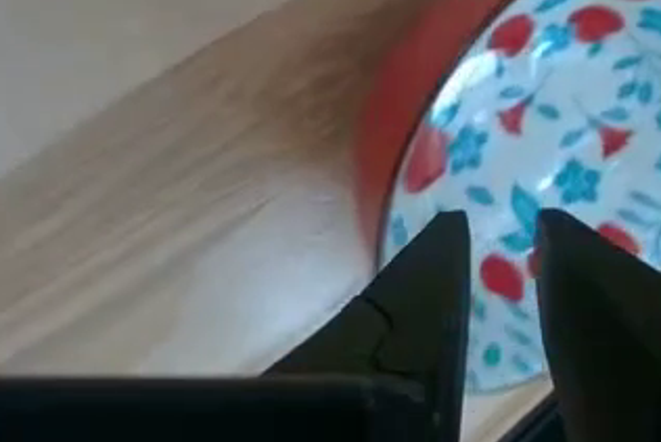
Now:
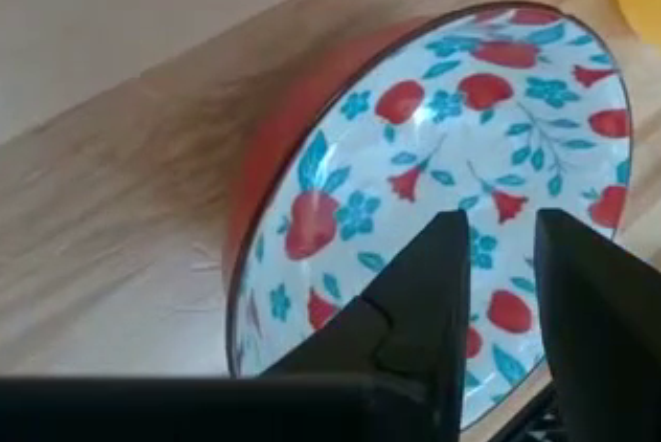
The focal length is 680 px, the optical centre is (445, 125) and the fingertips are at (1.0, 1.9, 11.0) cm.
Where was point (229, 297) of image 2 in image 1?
[375, 227]
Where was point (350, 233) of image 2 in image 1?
[459, 167]
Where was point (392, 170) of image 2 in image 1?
[500, 105]
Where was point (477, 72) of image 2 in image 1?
[590, 4]
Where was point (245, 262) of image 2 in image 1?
[390, 197]
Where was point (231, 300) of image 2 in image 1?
[378, 230]
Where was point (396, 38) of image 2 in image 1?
out of view
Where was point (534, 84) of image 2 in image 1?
[649, 16]
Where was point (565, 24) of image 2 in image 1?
out of view
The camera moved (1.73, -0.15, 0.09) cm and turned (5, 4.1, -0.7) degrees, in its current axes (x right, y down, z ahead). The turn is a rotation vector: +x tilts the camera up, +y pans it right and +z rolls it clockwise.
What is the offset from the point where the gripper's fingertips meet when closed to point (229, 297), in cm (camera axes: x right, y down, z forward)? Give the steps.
Same point in image 1: (375, 227)
Lens distortion: small
Corrected for the turn = (375, 227) rotated by (-5, -4.1, 0.7) degrees = (322, 289)
Shift in x = 322 − 229 = 93 px
Pixels from centre = 322 − 445 = -123 px
Depth = (focal length × move right − pixels from centre × move ahead) ÷ shift = (680 × 1.73 − (-123) × 0.09) ÷ 93 = (1176.4 − (-11.07)) ÷ 93 = 1187.47 ÷ 93 = 12.8 cm
Right of the camera = (x − centre x) × depth ÷ focal length = (229 − 445) × 12.8 ÷ 680 = -4.1 cm
Down from the camera = (y − centre y) × depth ÷ focal length = (297 − 125) × 12.8 ÷ 680 = 3.2 cm
Offset = (right, down, depth) − fingertips = (-4.1, 3.2, 12.8) − (1.0, 1.9, 11.0) = (-5.1, 1.3, 1.8) cm
Between the fingers? no
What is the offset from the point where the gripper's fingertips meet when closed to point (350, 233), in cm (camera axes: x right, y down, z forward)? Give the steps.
Same point in image 1: (459, 167)
Lens distortion: small
Corrected for the turn = (459, 167) rotated by (-5, -4.1, 0.7) degrees = (409, 227)
Shift in x = 409 − 350 = 59 px
Pixels from centre = 409 − 445 = -36 px
Depth = (focal length × move right − pixels from centre × move ahead) ÷ shift = (680 × 1.73 − (-36) × 0.09) ÷ 59 = (1176.4 − (-3.24)) ÷ 59 = 1179.64 ÷ 59 = 20.0 cm
Right of the camera = (x − centre x) × depth ÷ focal length = (350 − 445) × 20.0 ÷ 680 = -2.8 cm
Down from the camera = (y − centre y) × depth ÷ focal length = (233 − 125) × 20.0 ÷ 680 = 3.2 cm
Offset = (right, down, depth) − fingertips = (-2.8, 3.2, 20.0) − (1.0, 1.9, 11.0) = (-3.8, 1.3, 9.0) cm
Between the fingers? no
